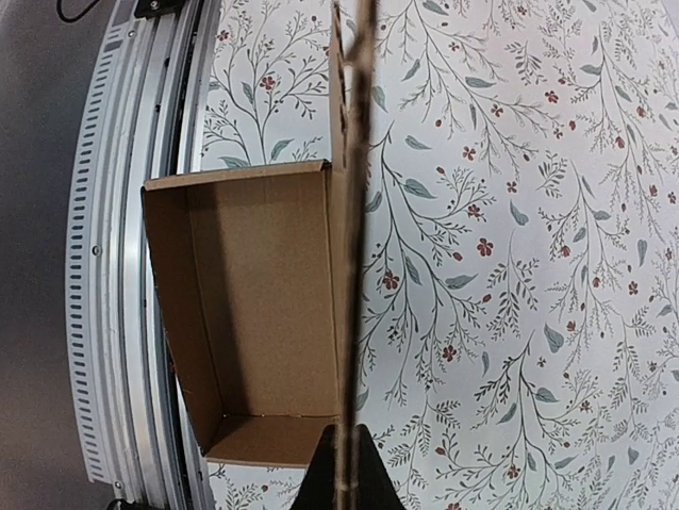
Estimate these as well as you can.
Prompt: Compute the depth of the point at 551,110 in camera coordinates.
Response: approx. 33.2 cm

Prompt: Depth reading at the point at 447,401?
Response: approx. 31.7 cm

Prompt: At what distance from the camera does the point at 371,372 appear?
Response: approx. 32.1 cm

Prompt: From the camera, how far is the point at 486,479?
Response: approx. 30.9 cm

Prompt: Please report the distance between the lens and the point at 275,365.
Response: approx. 23.7 cm

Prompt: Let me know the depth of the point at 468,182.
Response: approx. 33.0 cm

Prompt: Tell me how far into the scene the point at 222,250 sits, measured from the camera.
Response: approx. 21.9 cm

